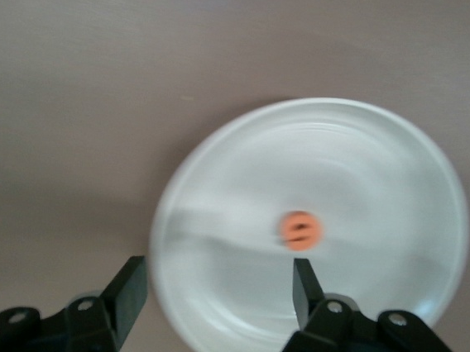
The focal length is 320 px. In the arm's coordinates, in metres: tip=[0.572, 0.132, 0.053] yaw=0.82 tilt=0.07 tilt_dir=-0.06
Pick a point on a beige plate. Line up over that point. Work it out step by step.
Beige plate: pixel (389, 169)
Where the gripper would land: (222, 230)
Error right in the picture ≈ 0.110 m
Error up in the picture ≈ 0.041 m
Picture right, in the arm's axes = (cos(yaw), sin(yaw)) = (cos(0.82), sin(0.82)) = (0.682, 0.731)
Picture up, in the arm's axes = (-sin(yaw), cos(yaw)) = (-0.731, 0.682)
Move = error right * picture right + error up * picture up = 0.110 * (0.682, 0.731) + 0.041 * (-0.731, 0.682) = (0.045, 0.108) m
Target = tip + move = (0.572, 0.132) + (0.045, 0.108) = (0.617, 0.240) m
Length of the move = sqrt(0.045^2 + 0.108^2) = 0.117 m
Lined up before the move (within 0.02 m)? 0.117 >= 0.02, so no
